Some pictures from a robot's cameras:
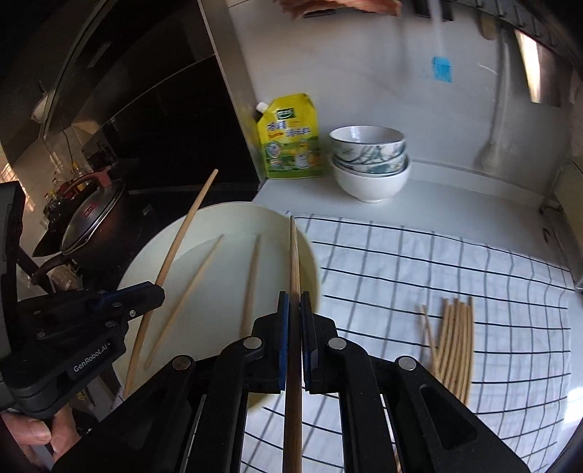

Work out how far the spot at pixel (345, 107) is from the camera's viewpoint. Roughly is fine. 13 in.
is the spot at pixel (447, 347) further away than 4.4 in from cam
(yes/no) Yes.
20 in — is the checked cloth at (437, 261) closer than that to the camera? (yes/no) Yes.
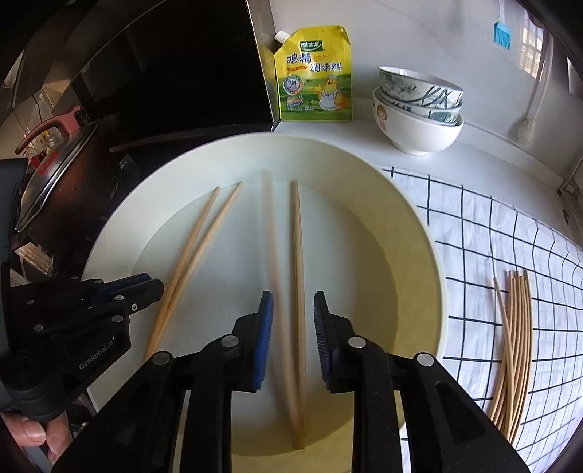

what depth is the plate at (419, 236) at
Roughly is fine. 5 in.
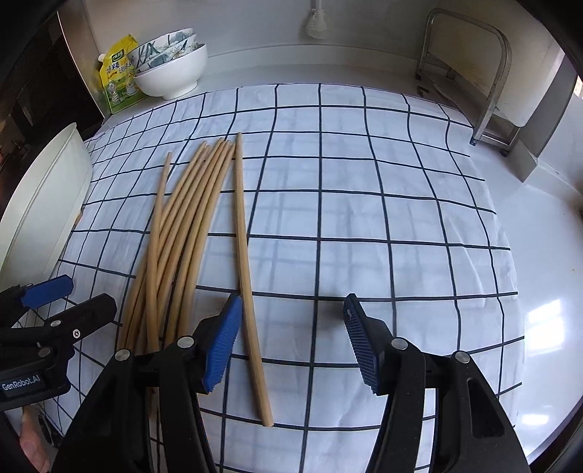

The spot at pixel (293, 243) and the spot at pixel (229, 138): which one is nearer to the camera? The spot at pixel (293, 243).
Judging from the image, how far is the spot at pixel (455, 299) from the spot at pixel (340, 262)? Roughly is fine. 3 in.
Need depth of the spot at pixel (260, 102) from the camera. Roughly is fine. 8 in.
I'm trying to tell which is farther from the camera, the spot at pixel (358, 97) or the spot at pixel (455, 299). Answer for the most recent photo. The spot at pixel (358, 97).
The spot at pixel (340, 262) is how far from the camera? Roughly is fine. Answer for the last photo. 5 in.
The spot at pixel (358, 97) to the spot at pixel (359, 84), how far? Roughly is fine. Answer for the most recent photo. 5 in.
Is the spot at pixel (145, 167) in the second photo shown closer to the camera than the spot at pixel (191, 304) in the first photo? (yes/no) No.
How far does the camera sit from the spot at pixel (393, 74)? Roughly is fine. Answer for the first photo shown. 10 in.
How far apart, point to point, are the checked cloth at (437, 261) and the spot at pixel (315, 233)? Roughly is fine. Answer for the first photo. 7 in.
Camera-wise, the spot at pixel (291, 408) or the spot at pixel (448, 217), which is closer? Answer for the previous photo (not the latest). The spot at pixel (291, 408).
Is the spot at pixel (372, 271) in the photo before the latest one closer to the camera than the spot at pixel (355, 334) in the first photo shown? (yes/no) Yes.
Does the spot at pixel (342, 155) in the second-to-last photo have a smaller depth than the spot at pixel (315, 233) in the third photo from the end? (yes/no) Yes.
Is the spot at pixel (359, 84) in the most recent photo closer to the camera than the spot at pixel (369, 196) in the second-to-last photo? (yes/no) No.
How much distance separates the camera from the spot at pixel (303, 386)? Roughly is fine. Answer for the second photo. 5 in.
